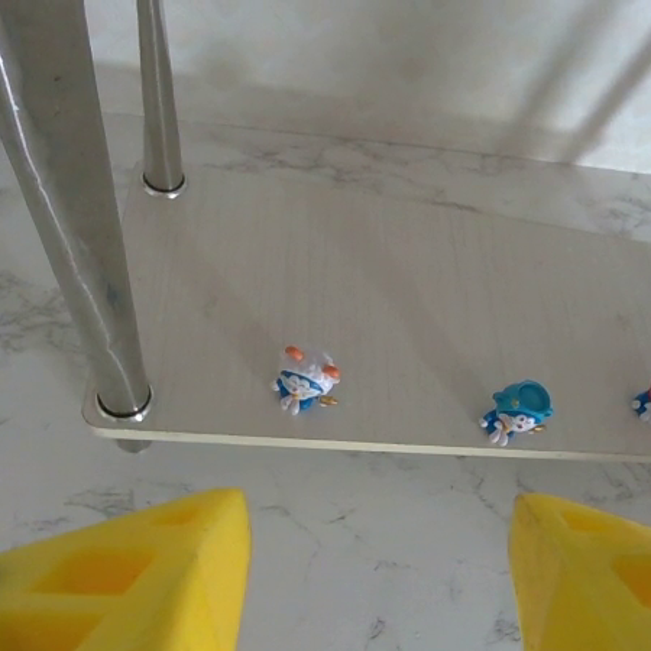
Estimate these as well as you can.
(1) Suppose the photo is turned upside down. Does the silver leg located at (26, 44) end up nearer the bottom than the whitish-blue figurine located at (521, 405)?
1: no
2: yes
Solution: 2
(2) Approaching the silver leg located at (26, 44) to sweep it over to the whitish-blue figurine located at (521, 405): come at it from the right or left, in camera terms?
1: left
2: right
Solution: 1
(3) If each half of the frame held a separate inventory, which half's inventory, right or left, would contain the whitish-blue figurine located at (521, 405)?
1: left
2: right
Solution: 2
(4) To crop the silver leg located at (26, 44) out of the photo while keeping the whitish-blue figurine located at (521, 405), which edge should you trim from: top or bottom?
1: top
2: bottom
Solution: 1
